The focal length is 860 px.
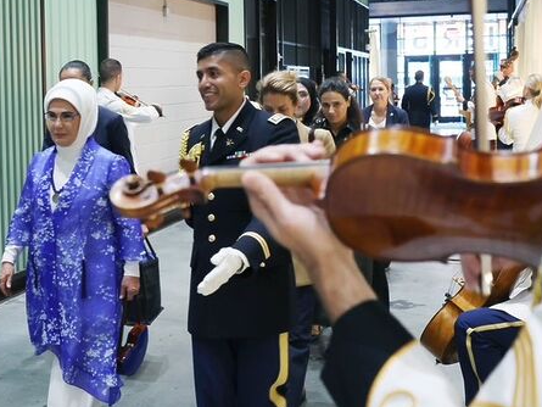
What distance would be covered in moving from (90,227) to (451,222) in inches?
97.1

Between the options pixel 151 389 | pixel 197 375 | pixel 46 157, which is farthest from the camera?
pixel 151 389

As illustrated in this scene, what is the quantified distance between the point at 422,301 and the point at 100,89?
2.91 metres

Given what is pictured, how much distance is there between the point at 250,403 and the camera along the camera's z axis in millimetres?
2872

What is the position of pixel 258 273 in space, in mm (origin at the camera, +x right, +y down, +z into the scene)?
(-41, 228, 2798)

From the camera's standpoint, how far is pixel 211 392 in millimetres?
2799

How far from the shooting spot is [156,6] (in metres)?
8.85

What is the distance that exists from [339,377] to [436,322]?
2.17m

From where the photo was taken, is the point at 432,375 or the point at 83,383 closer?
the point at 432,375

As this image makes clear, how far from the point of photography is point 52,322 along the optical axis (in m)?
3.33

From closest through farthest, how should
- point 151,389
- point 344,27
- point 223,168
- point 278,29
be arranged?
point 223,168 → point 151,389 → point 278,29 → point 344,27

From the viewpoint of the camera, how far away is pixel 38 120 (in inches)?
252

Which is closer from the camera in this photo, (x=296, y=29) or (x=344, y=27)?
(x=296, y=29)

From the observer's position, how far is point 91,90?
349 cm

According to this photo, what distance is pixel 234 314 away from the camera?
9.07ft

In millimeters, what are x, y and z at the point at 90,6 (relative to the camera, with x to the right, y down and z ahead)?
(-1536, -1676, 7232)

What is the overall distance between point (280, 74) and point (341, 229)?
3699 mm

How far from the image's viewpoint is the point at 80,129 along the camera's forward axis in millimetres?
3357

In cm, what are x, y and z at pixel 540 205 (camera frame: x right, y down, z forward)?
(30, 0, 97)

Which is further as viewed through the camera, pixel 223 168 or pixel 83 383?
pixel 83 383

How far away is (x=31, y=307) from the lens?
3394 mm

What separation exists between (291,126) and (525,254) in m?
2.08

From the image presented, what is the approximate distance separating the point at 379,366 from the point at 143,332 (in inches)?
145
